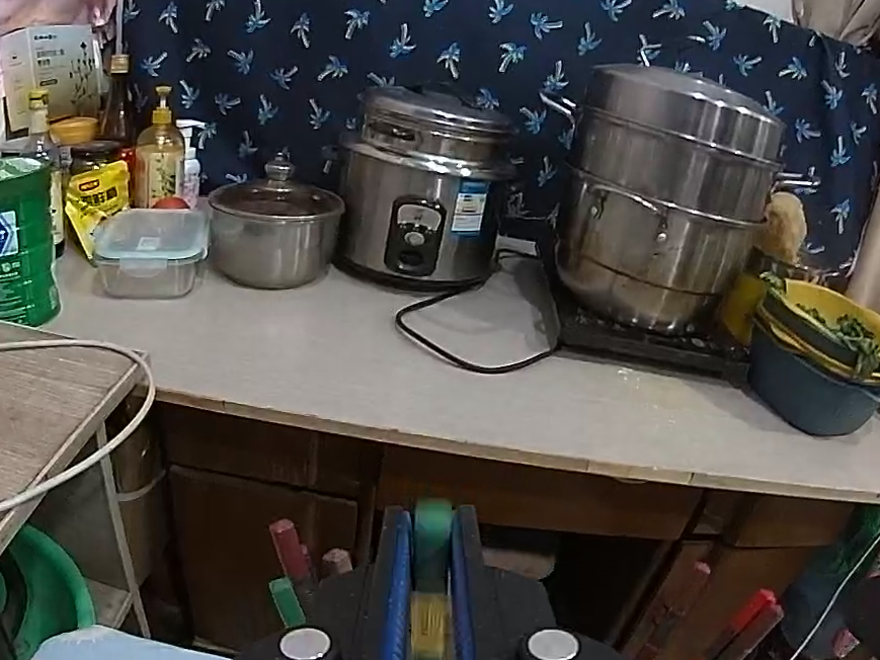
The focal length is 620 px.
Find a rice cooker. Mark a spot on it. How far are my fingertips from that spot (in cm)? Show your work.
Where the fingertips would meet: at (428, 523), depth ≈ 13.1 cm
Rice cooker: at (424, 168), depth ≈ 78.2 cm
Ahead = object depth − fingertip depth = 78.2 − 13.1 = 65.1 cm
Right of the fingertips ≈ -0.6 cm
Down from the fingertips ≈ -28.4 cm
Total distance = √(ahead² + right² + down²) = √(65.1² + (-0.6)² + (-28.4)²) = 71.0 cm
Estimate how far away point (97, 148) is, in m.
0.799
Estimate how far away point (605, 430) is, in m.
0.642
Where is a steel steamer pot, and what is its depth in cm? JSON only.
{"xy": [677, 168], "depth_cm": 67.0}
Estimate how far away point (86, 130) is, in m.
0.853
